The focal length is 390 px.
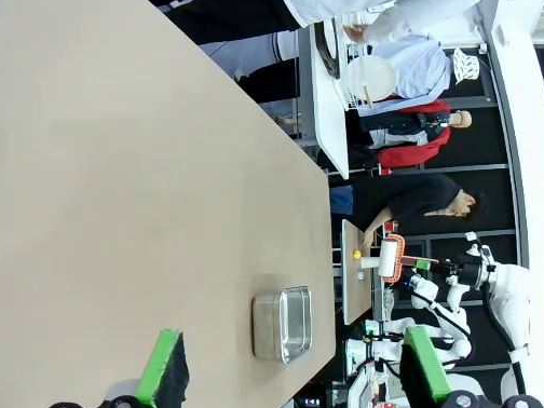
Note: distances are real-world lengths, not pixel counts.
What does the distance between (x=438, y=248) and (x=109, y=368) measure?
4703 millimetres

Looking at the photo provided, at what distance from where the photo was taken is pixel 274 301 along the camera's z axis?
0.605 m

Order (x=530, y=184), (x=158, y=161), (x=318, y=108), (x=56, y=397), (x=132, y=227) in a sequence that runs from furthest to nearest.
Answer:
(x=530, y=184) > (x=318, y=108) > (x=158, y=161) > (x=132, y=227) > (x=56, y=397)

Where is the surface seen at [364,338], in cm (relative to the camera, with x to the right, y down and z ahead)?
(56.4, 82.1, 226.3)

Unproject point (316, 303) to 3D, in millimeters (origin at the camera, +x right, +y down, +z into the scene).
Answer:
(117, 263, 1007)

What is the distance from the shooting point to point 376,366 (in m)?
2.391

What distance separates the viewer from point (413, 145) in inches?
118.83

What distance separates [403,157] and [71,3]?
10.053ft

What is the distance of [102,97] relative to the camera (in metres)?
0.350

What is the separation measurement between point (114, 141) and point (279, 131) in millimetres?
515

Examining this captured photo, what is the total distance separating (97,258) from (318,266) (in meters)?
0.808

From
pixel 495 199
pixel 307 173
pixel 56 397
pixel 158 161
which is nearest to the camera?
pixel 56 397

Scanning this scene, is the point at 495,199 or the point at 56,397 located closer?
the point at 56,397

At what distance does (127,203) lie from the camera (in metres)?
0.378

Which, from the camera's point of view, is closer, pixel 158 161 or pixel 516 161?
pixel 158 161

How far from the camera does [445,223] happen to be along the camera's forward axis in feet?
14.710

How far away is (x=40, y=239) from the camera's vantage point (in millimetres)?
272

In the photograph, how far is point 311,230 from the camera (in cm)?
102.3

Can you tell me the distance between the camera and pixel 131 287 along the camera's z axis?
369 millimetres

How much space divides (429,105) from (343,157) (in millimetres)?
1460

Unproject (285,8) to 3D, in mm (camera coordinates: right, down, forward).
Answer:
(33, -543, 996)

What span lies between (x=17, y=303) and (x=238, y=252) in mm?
388

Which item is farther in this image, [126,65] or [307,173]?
[307,173]
